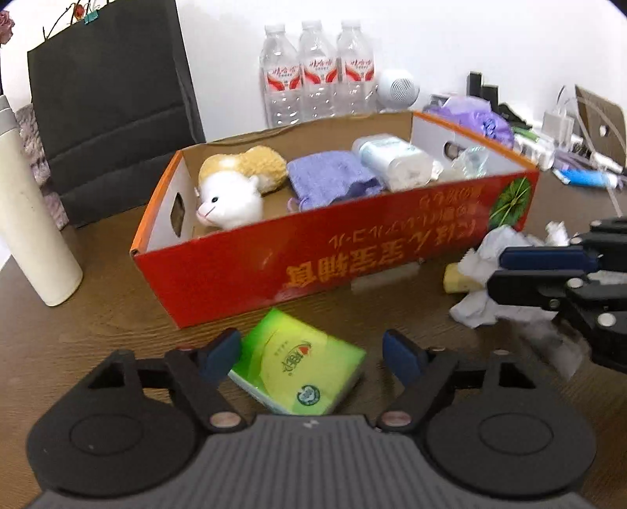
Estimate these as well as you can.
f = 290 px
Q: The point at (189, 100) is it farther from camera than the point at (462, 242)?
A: yep
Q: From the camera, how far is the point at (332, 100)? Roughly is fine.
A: 17 inches
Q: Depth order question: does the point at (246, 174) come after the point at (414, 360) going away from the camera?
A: yep
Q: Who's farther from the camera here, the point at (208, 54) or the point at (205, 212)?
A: the point at (208, 54)
